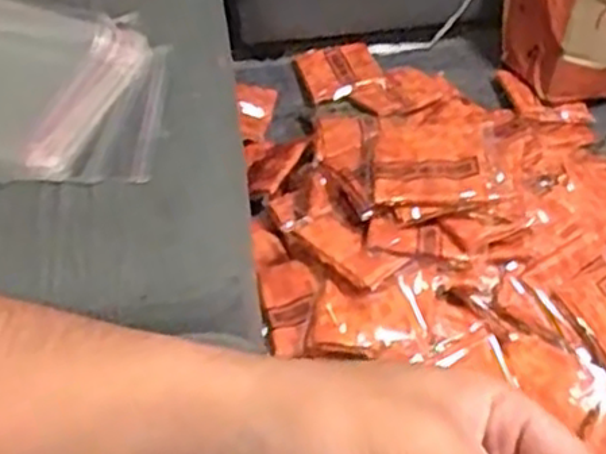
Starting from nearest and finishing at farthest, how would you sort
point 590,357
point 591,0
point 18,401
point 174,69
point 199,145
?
point 18,401 < point 199,145 < point 174,69 < point 590,357 < point 591,0

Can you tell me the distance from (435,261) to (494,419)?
64.5cm

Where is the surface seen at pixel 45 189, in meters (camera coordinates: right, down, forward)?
(-0.183, -0.028, 0.630)

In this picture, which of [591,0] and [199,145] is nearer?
[199,145]

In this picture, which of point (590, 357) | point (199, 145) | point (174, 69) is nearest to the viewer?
point (199, 145)

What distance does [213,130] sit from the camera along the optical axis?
0.656 m

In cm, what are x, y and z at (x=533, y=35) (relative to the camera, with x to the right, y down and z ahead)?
(35.3, -29.3, 123.4)

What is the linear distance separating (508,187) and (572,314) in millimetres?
156

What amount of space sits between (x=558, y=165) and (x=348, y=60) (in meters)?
0.392

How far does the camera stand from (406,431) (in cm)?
23.0

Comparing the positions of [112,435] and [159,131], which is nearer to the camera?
[112,435]

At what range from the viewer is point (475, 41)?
4.450 feet

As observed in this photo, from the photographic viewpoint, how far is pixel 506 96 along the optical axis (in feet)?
3.995

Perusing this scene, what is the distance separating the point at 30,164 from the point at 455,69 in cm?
90.4

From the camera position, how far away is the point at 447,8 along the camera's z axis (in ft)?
4.309

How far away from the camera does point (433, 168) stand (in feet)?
2.995

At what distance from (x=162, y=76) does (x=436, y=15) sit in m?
0.736

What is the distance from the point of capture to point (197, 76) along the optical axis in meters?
0.703

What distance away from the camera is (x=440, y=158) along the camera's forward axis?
92.9cm

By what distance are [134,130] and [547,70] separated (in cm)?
77.3

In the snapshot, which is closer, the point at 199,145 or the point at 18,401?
the point at 18,401

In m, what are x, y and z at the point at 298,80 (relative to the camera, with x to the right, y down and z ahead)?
(-0.006, -0.226, 1.285)

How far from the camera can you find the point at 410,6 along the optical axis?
130.6 centimetres
